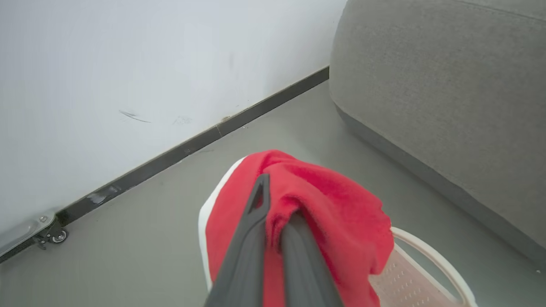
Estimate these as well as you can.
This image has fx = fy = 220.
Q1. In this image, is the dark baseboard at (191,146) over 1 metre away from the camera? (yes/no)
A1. No.

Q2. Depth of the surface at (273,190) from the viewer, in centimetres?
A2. It's about 8.6 centimetres away.

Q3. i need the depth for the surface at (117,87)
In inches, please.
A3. About 17.4 inches from the camera.

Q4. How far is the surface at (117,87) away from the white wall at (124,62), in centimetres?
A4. About 5.6 centimetres.

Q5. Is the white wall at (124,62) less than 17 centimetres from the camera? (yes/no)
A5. No.

